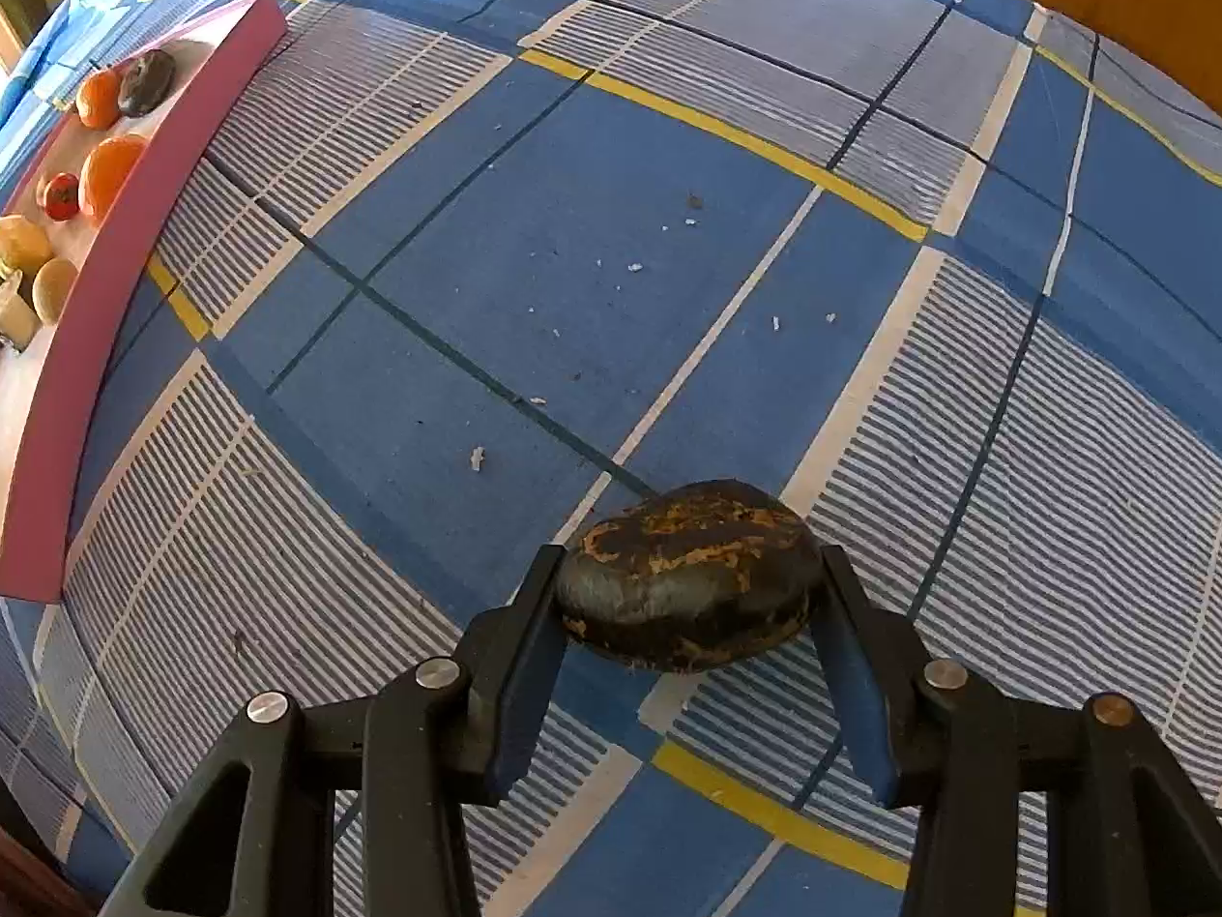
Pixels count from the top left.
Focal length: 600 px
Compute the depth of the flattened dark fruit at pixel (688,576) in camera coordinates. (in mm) 99
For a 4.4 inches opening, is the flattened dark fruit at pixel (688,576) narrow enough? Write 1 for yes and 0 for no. 1
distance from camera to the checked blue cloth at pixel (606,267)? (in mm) 160
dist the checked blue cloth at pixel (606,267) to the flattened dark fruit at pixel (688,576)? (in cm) 9.3
